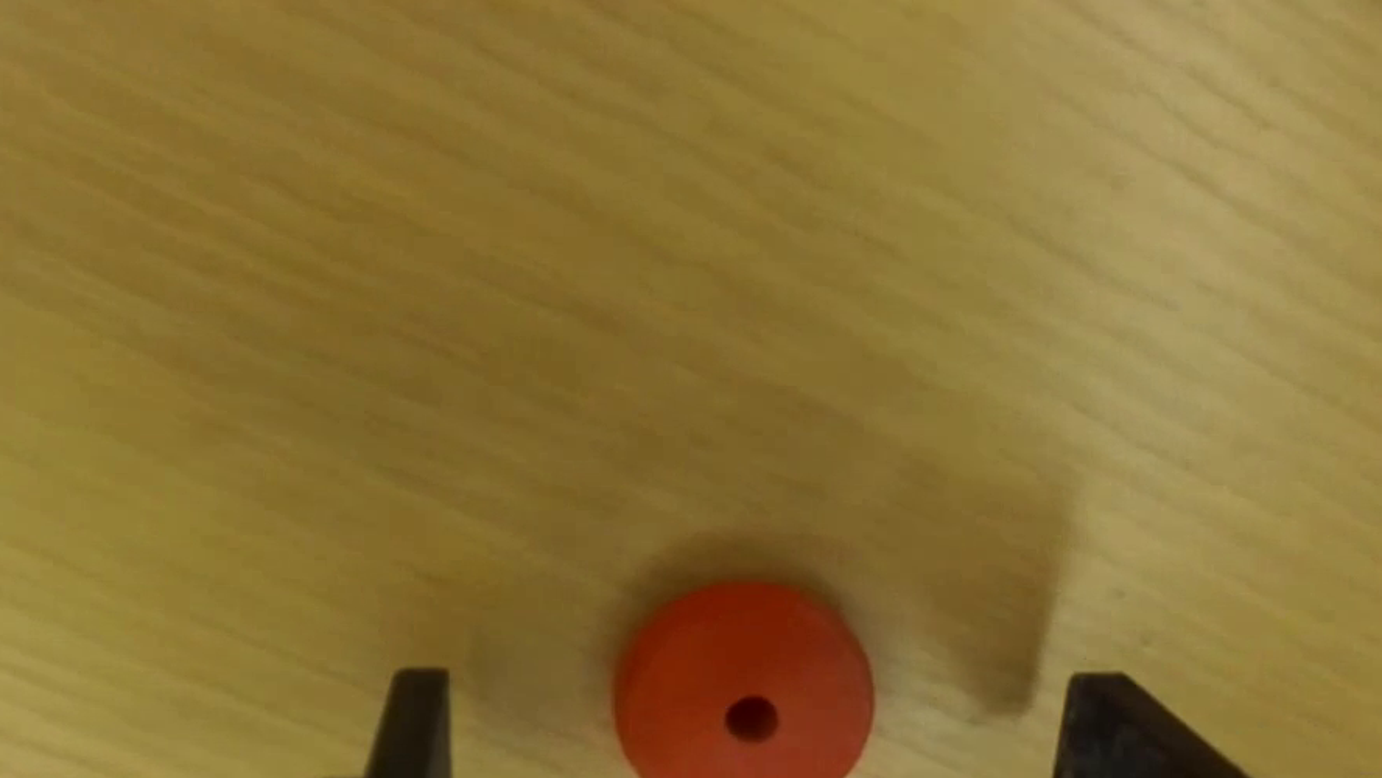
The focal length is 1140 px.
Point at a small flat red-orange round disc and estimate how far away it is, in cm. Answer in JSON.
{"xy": [743, 672], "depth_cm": 15.9}
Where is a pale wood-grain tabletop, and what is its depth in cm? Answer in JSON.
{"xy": [290, 223], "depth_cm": 14.4}
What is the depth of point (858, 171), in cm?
14.2
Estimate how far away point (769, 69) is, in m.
0.138
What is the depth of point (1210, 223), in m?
0.144
